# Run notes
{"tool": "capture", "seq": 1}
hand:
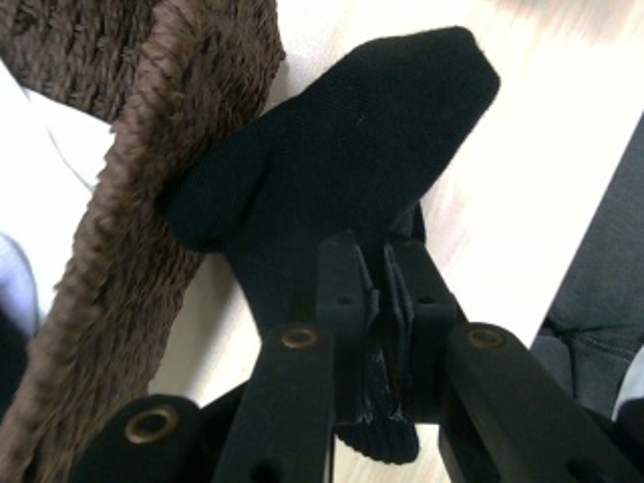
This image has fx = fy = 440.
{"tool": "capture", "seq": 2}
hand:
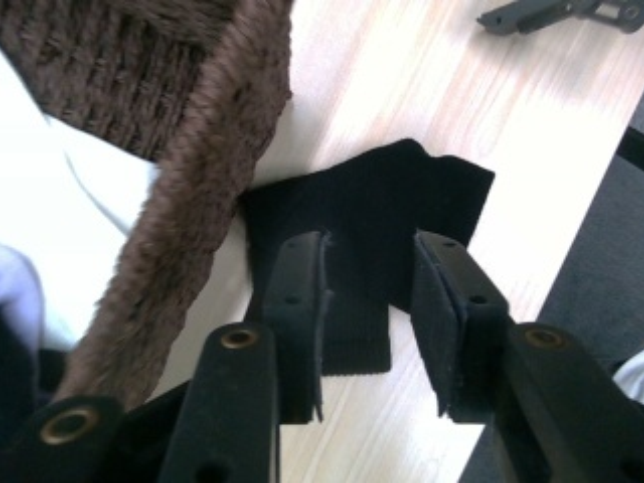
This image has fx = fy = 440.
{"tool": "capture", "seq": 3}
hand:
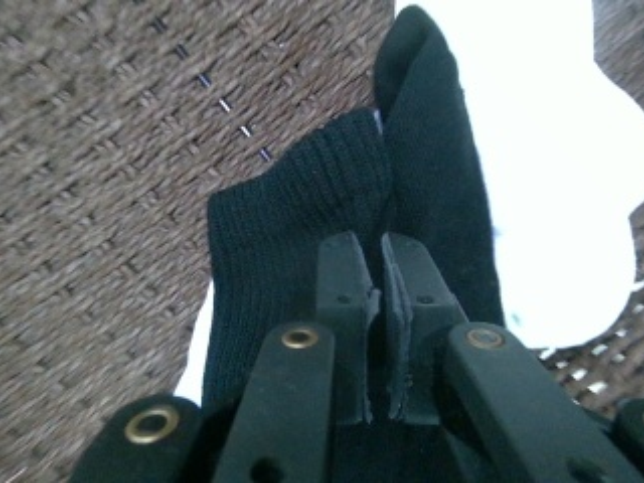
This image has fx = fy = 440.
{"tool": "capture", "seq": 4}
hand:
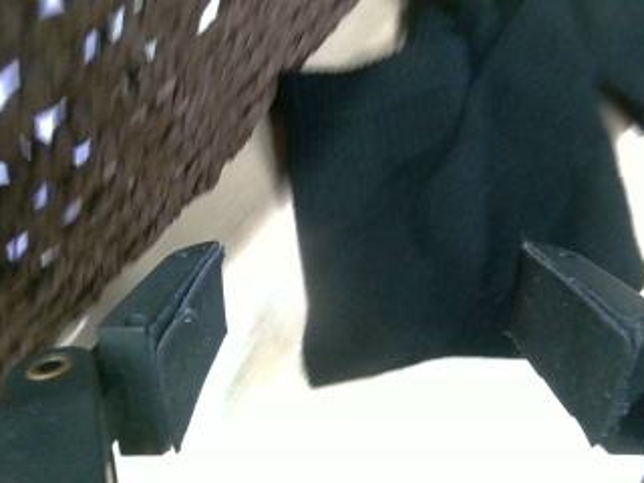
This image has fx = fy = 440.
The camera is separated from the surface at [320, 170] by 14.8 cm.
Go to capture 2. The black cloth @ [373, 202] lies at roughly 21.7 cm from the camera.
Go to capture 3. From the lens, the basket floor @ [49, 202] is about 16.8 cm away.
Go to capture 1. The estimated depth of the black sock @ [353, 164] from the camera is 14.3 cm.
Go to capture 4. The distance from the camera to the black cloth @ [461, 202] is 14.4 cm.
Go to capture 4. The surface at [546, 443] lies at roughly 14.6 cm from the camera.
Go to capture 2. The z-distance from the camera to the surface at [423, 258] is 10.1 cm.
